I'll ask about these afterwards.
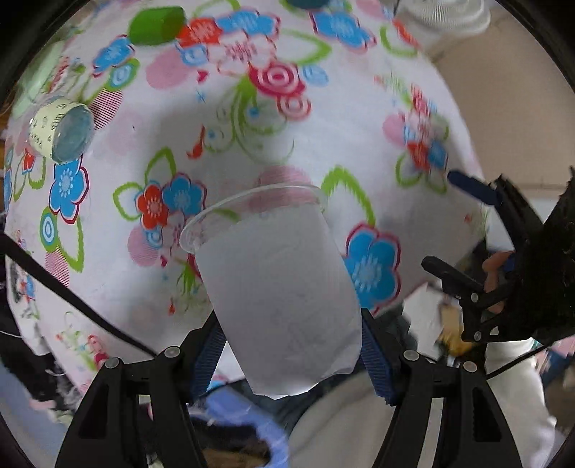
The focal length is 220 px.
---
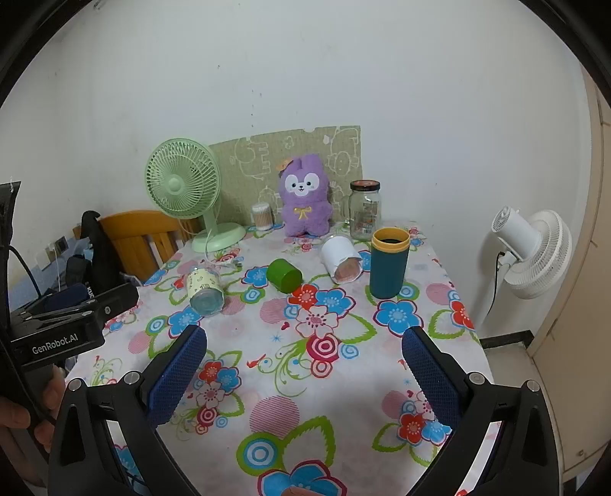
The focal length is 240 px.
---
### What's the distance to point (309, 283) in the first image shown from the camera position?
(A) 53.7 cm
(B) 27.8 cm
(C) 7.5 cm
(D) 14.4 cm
(C) 7.5 cm

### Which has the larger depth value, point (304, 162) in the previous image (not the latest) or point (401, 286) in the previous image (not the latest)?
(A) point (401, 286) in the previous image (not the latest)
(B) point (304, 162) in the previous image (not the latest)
(A) point (401, 286) in the previous image (not the latest)

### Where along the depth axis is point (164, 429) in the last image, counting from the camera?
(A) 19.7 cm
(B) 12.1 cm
(A) 19.7 cm

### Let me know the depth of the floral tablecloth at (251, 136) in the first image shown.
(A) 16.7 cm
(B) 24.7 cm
(A) 16.7 cm

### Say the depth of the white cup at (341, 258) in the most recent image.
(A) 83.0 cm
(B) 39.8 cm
(B) 39.8 cm

